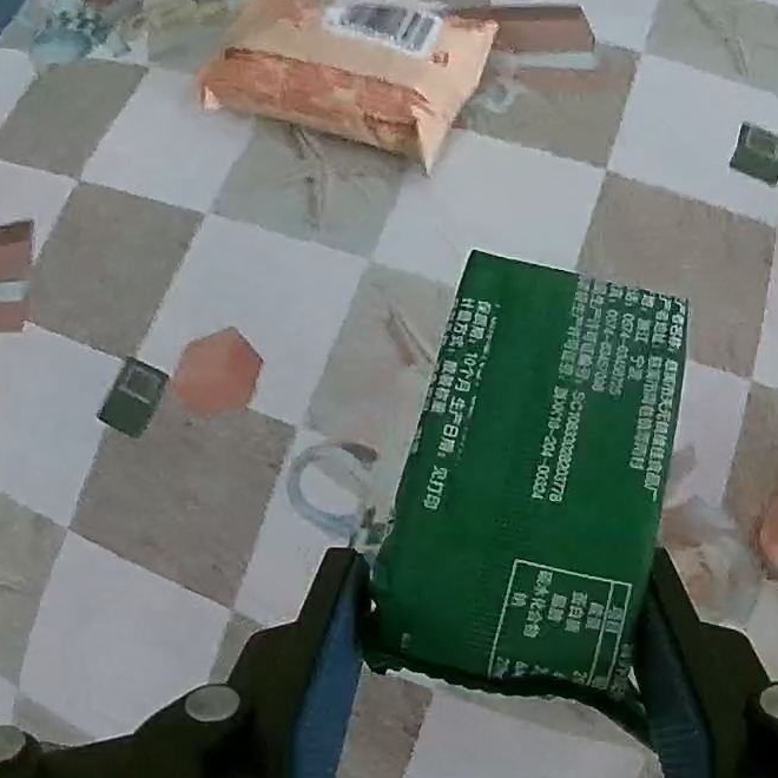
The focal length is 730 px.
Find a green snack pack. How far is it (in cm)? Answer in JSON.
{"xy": [528, 500], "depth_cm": 11.3}
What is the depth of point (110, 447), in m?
0.23
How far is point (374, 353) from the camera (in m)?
0.24
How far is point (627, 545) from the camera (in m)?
0.11
